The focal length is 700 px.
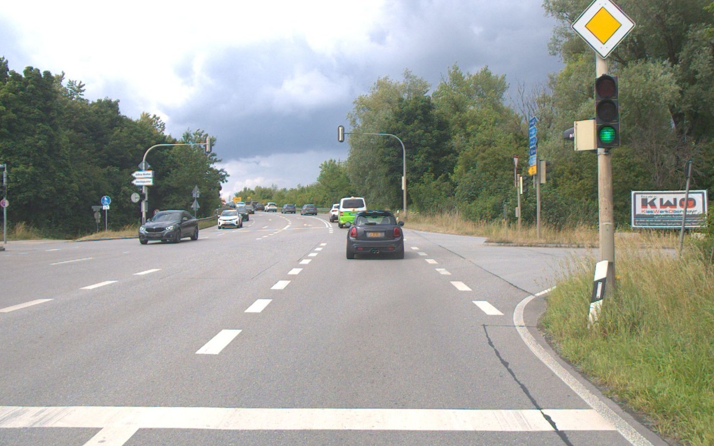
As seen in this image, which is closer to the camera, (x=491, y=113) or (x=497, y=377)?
(x=497, y=377)

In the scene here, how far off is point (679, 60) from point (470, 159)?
15.8 metres

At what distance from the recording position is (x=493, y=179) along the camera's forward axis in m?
47.0

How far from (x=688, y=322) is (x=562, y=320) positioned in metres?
1.55

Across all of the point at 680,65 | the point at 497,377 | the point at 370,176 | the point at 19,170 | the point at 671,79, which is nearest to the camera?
the point at 497,377

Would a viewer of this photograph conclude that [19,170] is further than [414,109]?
No

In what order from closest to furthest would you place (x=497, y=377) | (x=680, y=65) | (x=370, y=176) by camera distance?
1. (x=497, y=377)
2. (x=680, y=65)
3. (x=370, y=176)

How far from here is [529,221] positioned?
37.9 meters

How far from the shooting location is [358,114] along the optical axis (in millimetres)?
72524

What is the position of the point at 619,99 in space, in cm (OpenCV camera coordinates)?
(1471, -657, 3882)

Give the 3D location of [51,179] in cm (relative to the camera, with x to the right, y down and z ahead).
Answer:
(-2058, -284, 4732)

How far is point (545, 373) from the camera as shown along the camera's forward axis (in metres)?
6.64

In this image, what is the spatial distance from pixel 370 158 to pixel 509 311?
5807 centimetres

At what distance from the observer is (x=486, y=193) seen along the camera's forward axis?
41.4 metres

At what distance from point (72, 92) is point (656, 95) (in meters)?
56.5

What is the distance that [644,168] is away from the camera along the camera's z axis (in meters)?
38.3

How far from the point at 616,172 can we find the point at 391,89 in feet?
126

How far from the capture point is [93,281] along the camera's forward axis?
49.3 ft

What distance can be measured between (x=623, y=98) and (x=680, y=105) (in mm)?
3267

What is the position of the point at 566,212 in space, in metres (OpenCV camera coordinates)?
(11.77, -0.56, 39.11)

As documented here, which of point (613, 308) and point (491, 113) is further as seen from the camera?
point (491, 113)

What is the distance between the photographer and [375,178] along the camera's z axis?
70.1m

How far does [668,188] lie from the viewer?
41.7 m
